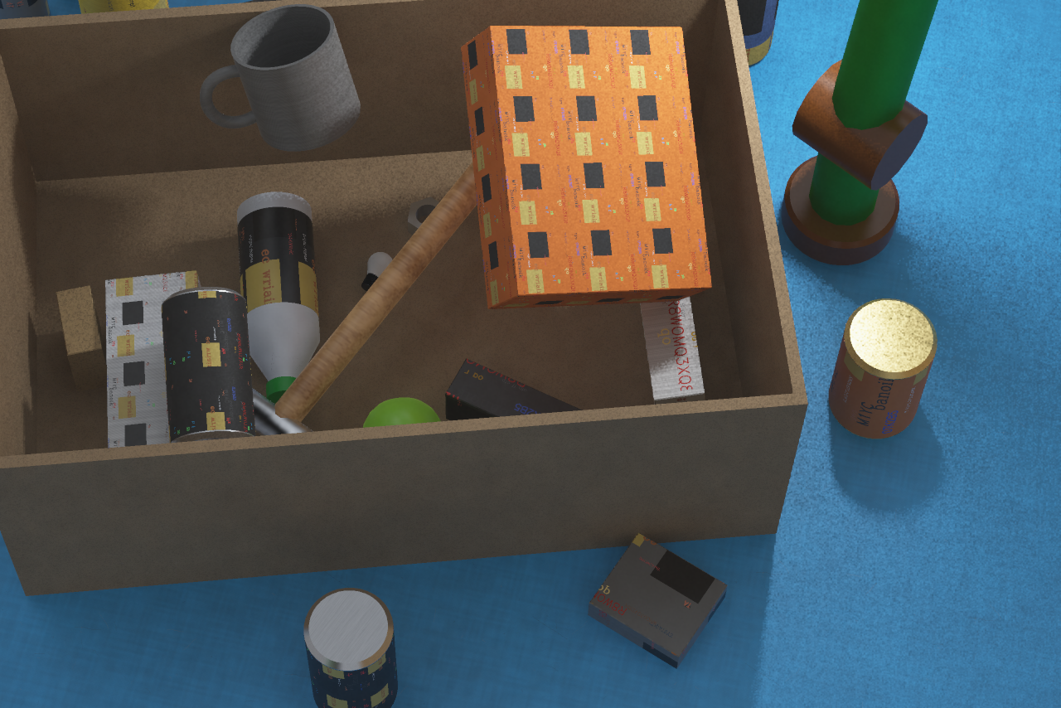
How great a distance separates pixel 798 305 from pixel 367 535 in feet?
1.43

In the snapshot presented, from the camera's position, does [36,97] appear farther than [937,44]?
No

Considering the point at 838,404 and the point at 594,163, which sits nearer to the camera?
the point at 594,163

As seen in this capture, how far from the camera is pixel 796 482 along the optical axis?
2013 mm

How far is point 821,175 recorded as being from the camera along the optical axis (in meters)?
2.06

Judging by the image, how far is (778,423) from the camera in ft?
5.97

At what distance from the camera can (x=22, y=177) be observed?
80.84 inches

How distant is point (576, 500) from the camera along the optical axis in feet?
6.23

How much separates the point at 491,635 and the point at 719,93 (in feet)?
1.60

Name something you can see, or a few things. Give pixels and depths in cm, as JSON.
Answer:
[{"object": "box", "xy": [83, 337], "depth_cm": 199.1}, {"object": "can", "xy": [882, 368], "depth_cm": 194.0}]

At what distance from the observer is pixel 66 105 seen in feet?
6.72

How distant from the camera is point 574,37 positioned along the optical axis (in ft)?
6.25

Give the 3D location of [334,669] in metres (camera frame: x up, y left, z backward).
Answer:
(-0.230, 0.143, -1.799)

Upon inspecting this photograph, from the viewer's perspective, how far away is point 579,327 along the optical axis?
6.815 feet

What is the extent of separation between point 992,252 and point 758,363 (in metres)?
0.29

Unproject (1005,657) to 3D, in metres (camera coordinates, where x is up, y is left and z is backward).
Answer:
(-0.239, -0.373, -1.940)

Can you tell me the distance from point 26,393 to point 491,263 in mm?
394

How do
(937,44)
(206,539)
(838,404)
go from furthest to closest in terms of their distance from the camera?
(937,44) > (838,404) > (206,539)
